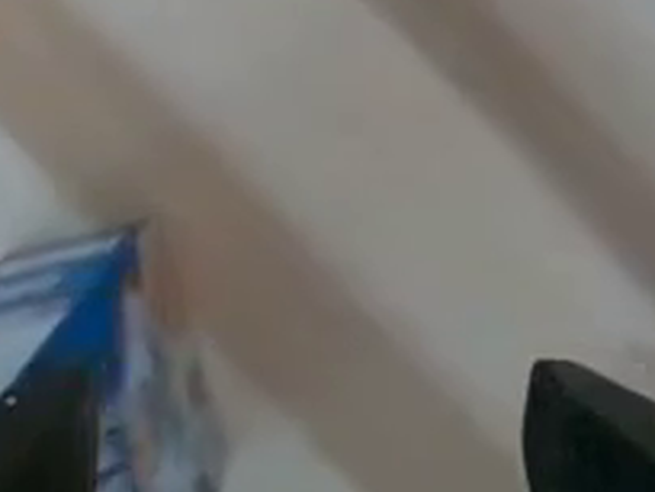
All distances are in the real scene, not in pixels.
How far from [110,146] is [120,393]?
8.7 cm

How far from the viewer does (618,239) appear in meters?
0.253

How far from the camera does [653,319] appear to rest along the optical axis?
0.844ft

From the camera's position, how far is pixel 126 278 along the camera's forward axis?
0.216m

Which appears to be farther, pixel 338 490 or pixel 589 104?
pixel 338 490

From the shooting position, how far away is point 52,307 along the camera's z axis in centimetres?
18.7

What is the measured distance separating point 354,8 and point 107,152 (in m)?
0.070

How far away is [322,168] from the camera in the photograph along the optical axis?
0.833 feet

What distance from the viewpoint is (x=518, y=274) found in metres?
0.257

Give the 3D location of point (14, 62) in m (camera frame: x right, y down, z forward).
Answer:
(-0.078, -0.046, 0.252)

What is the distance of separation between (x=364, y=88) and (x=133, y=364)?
89 millimetres

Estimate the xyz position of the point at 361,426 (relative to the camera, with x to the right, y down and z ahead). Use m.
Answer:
(0.008, 0.046, 0.270)

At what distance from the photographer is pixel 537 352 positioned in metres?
0.256

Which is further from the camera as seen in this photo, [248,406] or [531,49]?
[248,406]

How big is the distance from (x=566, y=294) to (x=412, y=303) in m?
0.037

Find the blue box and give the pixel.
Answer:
(139, 487)

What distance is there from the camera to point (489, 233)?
0.837ft
